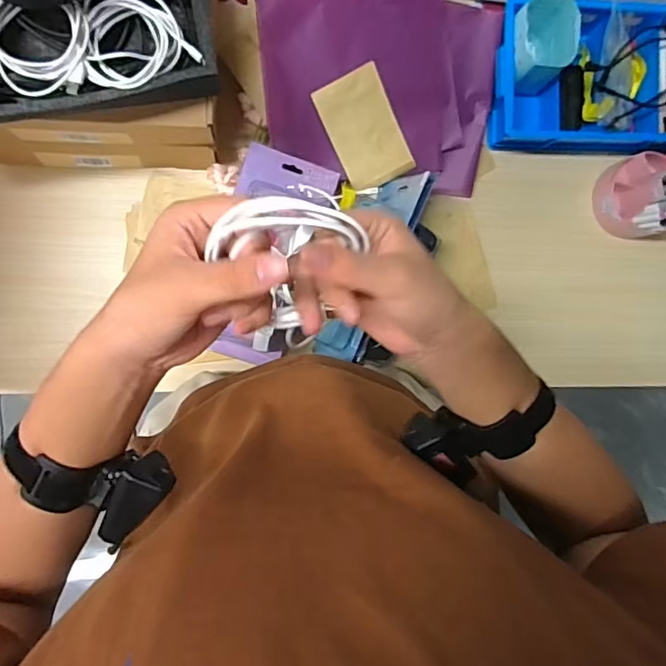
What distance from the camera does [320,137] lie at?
30.14 inches

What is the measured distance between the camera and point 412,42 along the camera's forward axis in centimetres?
73.0

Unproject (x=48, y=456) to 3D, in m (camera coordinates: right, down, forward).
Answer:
(-0.182, 0.079, 0.335)

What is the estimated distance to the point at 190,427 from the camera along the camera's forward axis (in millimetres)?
473

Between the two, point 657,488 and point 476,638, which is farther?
point 657,488

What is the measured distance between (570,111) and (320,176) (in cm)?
41.6

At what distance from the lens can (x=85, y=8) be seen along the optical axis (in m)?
0.544

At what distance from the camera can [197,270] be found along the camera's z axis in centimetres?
27.5

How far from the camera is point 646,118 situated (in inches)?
31.89

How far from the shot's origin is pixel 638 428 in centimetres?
156.9

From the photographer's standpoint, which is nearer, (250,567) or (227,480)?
(250,567)

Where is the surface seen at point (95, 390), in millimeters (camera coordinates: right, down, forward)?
(-144, 35, 318)

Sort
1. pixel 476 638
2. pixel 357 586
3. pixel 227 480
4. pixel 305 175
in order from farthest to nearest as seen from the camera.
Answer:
pixel 305 175 → pixel 227 480 → pixel 357 586 → pixel 476 638

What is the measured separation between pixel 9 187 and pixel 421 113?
59.9 centimetres

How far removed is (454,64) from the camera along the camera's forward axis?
75.6 centimetres

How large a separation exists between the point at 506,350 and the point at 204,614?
0.245 meters

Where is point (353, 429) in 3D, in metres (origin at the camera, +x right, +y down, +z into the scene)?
(0.015, 0.074, 0.400)

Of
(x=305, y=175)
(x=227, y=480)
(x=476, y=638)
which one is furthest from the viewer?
(x=305, y=175)

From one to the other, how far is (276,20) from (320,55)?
7.2 cm

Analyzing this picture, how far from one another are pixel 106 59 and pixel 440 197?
519 millimetres

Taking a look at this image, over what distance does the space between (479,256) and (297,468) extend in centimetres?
57.9

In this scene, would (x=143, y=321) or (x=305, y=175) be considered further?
(x=305, y=175)

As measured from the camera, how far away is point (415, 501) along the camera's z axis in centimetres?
32.7
